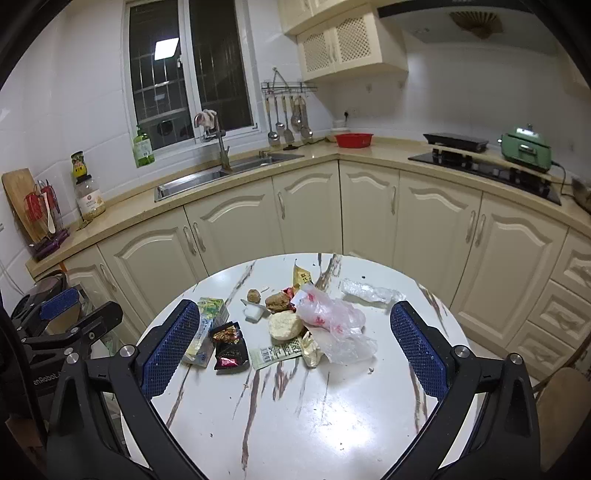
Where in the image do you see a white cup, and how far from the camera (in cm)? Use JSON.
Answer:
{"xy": [255, 313], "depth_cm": 37.1}

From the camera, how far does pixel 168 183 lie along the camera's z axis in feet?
4.100

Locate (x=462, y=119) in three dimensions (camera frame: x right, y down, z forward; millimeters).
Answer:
(1019, -715, 953)

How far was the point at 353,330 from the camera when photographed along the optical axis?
0.280 meters

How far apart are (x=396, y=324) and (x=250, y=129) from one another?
1698 millimetres

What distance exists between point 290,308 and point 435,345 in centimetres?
32.2

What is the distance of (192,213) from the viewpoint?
915 mm

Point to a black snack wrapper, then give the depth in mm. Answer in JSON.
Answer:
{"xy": [231, 349], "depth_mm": 311}

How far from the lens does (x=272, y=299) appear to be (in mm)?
387

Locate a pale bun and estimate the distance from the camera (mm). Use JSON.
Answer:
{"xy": [284, 325], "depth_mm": 320}

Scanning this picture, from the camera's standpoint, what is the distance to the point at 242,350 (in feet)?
1.029

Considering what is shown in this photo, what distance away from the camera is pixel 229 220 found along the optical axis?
1.028m

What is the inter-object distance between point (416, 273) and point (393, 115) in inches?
43.92

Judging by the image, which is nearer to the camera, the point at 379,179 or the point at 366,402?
the point at 366,402

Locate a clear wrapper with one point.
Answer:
[371, 292]

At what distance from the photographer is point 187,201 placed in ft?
2.861

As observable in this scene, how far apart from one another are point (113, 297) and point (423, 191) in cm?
150.4

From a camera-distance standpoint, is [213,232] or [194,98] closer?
[213,232]

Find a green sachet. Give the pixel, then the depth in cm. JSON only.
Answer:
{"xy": [281, 351], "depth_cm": 30.8}

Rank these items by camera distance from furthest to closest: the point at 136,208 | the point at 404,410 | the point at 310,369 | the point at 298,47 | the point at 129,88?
the point at 298,47
the point at 129,88
the point at 136,208
the point at 310,369
the point at 404,410

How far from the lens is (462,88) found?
845 millimetres

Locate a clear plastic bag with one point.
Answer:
(336,325)

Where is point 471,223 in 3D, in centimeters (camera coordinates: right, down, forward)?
(72.5, -6.0, 71.9)
